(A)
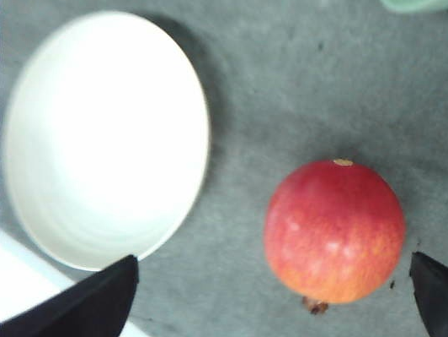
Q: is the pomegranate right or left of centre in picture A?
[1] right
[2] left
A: 1
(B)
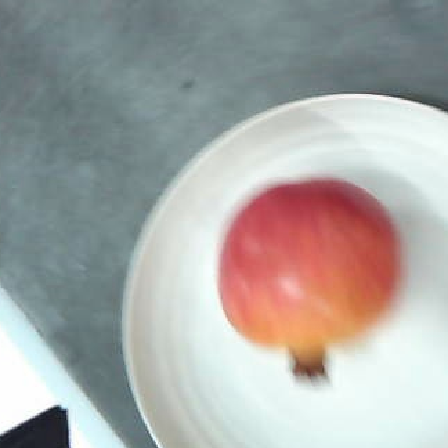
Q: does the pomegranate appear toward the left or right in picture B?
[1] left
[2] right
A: 2
